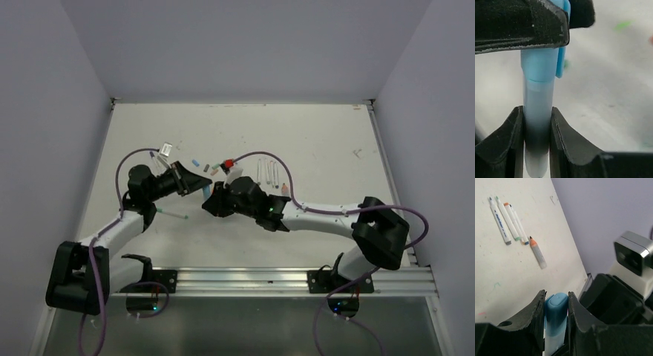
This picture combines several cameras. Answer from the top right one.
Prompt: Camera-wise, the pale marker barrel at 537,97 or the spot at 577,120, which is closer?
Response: The pale marker barrel at 537,97.

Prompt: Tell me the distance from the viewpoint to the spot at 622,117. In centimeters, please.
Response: About 25.1cm.

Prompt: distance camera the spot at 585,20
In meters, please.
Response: About 0.112m.

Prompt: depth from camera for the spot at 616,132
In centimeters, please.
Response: About 25.3cm.

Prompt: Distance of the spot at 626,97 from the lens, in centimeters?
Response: About 25.1cm.

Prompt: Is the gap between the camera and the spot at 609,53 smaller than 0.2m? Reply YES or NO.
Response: NO.

